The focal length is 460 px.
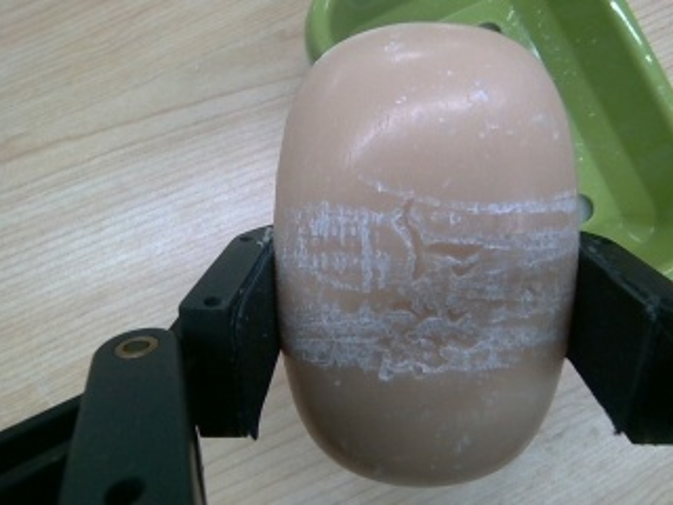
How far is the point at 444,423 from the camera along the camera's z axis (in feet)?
0.234

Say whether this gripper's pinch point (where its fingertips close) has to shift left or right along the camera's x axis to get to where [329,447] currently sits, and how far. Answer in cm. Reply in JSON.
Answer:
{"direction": "left", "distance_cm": 2.0}

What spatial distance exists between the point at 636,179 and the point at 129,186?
0.174 meters

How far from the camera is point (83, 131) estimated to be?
0.169 metres

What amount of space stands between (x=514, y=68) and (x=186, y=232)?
5.06 inches

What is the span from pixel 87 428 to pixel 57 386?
0.436 feet

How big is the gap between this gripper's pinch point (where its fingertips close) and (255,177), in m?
0.080

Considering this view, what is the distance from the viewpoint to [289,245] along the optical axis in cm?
7.1

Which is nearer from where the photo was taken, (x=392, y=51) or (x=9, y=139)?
(x=392, y=51)

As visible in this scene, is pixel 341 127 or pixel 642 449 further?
pixel 642 449

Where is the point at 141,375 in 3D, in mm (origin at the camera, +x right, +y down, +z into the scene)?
(-26, 16, 63)

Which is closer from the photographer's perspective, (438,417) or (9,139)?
(438,417)

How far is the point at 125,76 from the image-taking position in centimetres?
16.9

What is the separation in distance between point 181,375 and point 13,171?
0.146m

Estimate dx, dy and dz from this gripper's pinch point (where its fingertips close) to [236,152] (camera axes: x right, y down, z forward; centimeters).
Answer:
(-5.4, -4.3, 5.5)

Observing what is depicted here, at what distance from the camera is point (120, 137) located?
0.552 feet

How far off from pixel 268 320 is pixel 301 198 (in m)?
0.023

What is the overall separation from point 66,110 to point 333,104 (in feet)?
0.466

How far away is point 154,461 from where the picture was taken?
0.049 metres

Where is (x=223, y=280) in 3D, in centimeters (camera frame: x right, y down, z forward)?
(-1.8, 0.4, 7.4)

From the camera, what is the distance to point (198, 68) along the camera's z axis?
169 millimetres

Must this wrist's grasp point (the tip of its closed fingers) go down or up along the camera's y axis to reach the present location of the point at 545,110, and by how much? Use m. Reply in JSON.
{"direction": "up", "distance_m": 0.029}

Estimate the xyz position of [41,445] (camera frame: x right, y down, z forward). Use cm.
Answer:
(-3.9, 2.6, 6.4)

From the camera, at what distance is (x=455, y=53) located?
6.6cm

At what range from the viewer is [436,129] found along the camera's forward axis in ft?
0.207
